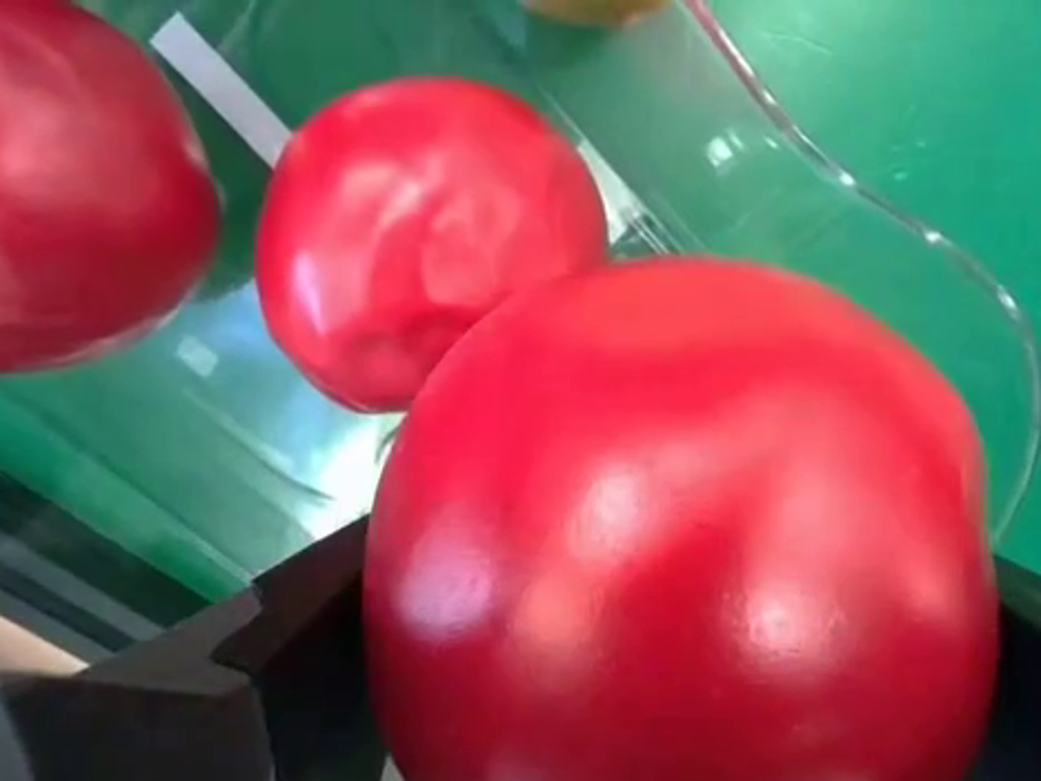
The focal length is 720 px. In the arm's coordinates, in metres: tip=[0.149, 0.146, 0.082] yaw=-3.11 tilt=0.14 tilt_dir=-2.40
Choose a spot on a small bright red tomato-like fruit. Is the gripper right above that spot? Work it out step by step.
Small bright red tomato-like fruit: at (432, 210)
Going straight down, the gripper lands at: (640, 532)
Offset right in the picture ≈ -0.030 m
Offset up in the picture ≈ 0.047 m
Picture right, in the arm's axes = (cos(yaw), sin(yaw)) = (cos(-3.11), sin(-3.11)) = (-1.000, -0.032)
Picture up, in the arm's axes = (-sin(yaw), cos(yaw)) = (0.032, -1.000)
Move = offset right × picture right + offset up × picture up = -0.030 × (-1.000, -0.032) + 0.047 × (0.032, -1.000) = (0.032, -0.046) m
Target = tip + move = (0.149, 0.146) + (0.032, -0.046) = (0.181, 0.100) m
Length of the move = √(0.032² + (-0.046)²) = 0.056 m
Lined up (within 0.02 m)? 0.056 ≥ 0.02, so no
